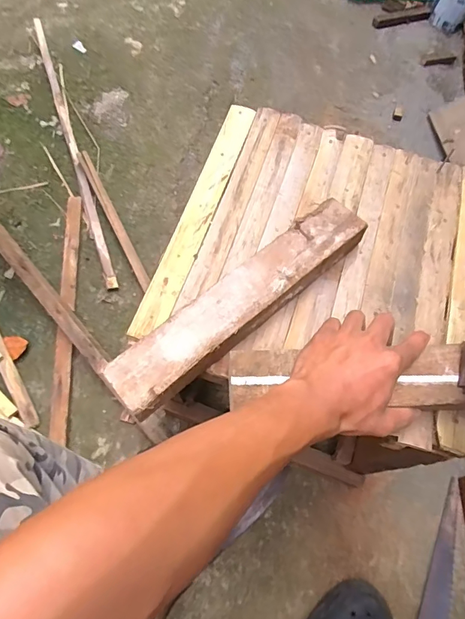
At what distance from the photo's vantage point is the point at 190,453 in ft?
0.81

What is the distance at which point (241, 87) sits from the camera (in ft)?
3.86

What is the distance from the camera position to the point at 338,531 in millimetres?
744

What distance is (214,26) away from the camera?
1267 mm

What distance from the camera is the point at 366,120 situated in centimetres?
113.0

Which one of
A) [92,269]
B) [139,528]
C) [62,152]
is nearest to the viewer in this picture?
[139,528]

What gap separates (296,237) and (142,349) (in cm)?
20.8

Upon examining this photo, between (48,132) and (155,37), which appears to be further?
(155,37)

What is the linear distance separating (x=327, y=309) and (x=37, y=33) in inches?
50.81

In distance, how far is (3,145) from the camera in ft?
3.53

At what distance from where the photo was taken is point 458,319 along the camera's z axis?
1.558 ft

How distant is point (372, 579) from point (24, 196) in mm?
1073

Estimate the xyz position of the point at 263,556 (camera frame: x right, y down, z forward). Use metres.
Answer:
(0.053, 0.427, 0.734)

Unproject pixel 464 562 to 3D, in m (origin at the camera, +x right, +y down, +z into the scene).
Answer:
(0.396, 0.432, 0.726)

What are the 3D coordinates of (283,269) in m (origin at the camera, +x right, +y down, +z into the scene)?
(0.054, -0.043, 0.456)

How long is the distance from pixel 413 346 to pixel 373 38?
121.7 centimetres

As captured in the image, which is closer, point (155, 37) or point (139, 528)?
point (139, 528)

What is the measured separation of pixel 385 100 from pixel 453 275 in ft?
2.83

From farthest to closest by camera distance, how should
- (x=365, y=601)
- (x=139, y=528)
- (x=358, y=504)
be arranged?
(x=358, y=504), (x=365, y=601), (x=139, y=528)

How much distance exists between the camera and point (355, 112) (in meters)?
1.15

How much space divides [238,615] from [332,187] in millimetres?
685

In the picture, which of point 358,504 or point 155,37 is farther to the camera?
point 155,37

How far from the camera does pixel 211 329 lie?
16.87 inches
